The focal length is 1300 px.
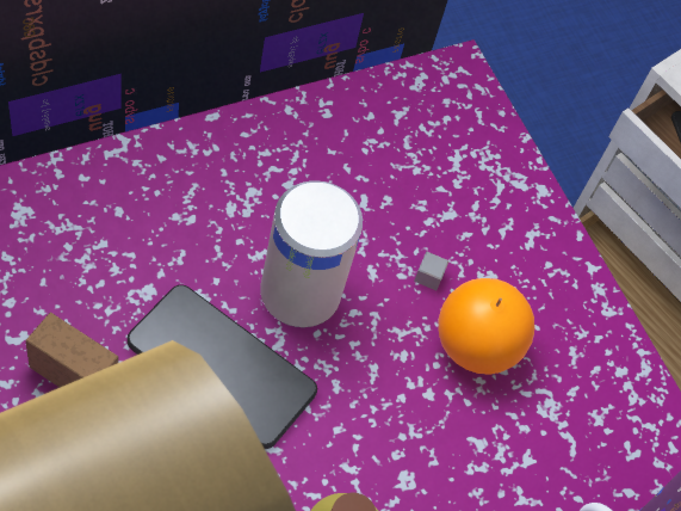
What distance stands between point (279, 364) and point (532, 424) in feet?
0.678

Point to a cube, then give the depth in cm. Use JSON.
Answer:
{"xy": [431, 270], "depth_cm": 107.1}

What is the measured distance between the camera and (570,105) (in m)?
2.301

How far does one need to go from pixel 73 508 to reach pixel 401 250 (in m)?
0.826

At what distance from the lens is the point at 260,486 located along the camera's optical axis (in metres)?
0.293

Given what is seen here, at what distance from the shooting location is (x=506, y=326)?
1.001 meters

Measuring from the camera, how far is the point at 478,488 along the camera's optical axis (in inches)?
39.51

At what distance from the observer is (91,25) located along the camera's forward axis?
1090mm

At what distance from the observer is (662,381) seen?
42.29 inches

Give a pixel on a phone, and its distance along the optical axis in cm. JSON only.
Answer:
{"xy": [231, 358], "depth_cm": 101.9}

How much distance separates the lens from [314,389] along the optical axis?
1.016 meters

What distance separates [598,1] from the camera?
243.5cm

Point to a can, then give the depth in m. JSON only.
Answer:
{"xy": [310, 253], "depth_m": 0.948}

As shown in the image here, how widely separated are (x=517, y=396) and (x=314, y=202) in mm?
236

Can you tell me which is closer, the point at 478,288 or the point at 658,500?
the point at 658,500

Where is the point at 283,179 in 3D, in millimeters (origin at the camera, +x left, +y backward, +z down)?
(49, -1119, -65)

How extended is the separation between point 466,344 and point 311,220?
0.519 feet

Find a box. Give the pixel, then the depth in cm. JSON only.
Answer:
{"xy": [64, 352], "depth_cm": 95.7}

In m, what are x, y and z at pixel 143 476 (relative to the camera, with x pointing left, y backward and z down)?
(0.044, -0.290, 0.049)
